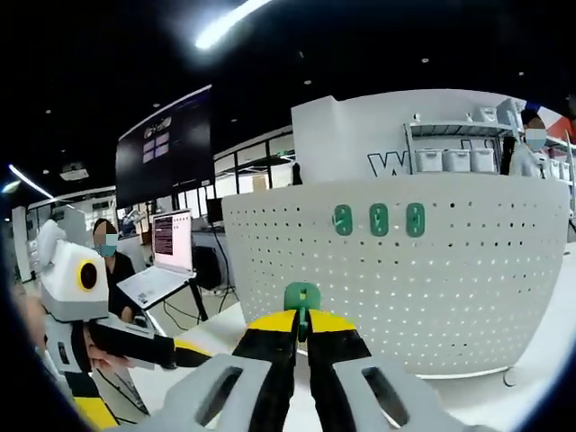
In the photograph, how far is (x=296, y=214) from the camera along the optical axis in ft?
1.027

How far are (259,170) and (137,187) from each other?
388.6cm

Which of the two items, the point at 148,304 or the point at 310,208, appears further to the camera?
the point at 148,304

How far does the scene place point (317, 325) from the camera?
0.086 meters

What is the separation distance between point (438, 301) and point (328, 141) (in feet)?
8.861

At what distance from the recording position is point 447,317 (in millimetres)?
195

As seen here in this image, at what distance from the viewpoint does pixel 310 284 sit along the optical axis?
0.125m

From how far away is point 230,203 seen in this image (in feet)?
1.338

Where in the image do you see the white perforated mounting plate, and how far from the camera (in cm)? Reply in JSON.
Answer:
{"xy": [432, 270], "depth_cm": 20.7}

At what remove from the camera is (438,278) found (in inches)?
7.96

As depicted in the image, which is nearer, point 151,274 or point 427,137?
point 151,274

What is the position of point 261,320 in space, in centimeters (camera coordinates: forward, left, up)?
(8.7, 1.9, -5.1)

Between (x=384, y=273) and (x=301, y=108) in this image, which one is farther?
(x=301, y=108)

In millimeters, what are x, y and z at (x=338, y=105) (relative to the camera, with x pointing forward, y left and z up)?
(2541, -616, 1800)

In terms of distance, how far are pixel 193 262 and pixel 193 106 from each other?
55.1 centimetres

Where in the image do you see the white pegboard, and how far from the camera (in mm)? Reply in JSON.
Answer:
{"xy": [432, 288], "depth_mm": 208}

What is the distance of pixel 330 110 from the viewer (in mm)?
2488

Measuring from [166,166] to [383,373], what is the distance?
2.367ft

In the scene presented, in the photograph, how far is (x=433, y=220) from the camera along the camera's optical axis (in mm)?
200
